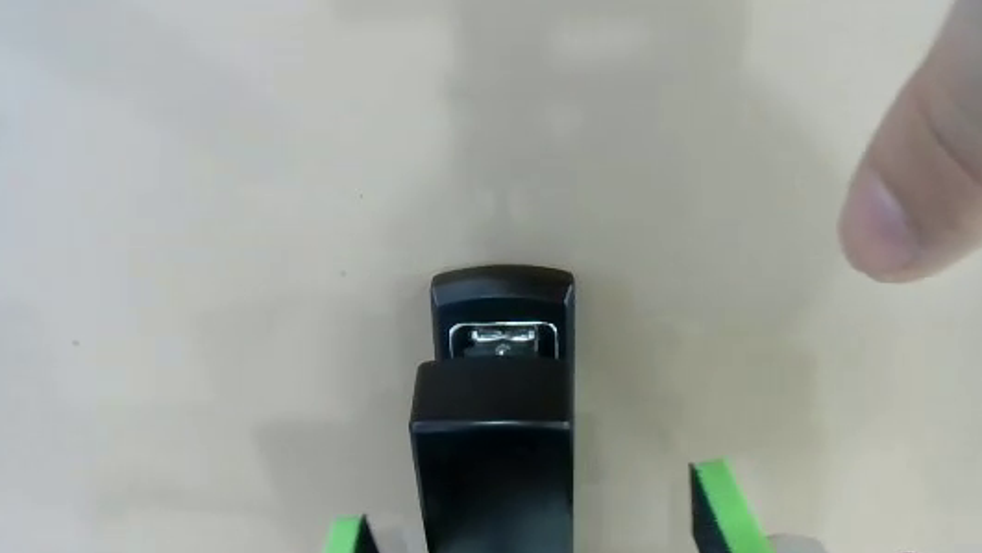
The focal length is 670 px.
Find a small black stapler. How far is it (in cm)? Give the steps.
Position in the image: (498, 511)
Edges: (418, 491), (572, 491)
Size in the image = 572 - 418 = 154 px
Physical size ≈ 2.9 cm
Distance = focal length · physical size / size in the image = 670 · 2.9 / 154 = 12.6 cm
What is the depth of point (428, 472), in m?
0.120
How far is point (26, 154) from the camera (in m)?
0.131
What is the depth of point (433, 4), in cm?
13.0
